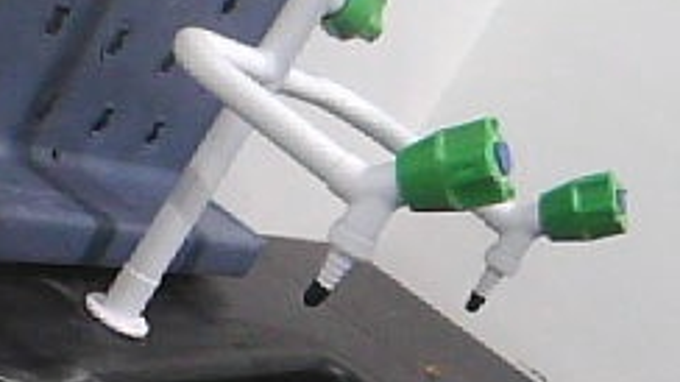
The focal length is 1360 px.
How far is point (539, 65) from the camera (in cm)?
142.3
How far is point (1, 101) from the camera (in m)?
0.85
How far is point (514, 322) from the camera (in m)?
1.45
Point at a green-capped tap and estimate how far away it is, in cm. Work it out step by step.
Position in the image: (458, 168)
Edge pixels: (400, 183), (509, 156)
Size in the image = √((509 - 400)² + (183 - 156)²) = 112 px
Actual size ≈ 5.4 cm
Distance from the camera = focal length × actual size / size in the image = 1360 × 5.4 / 112 = 65.6 cm
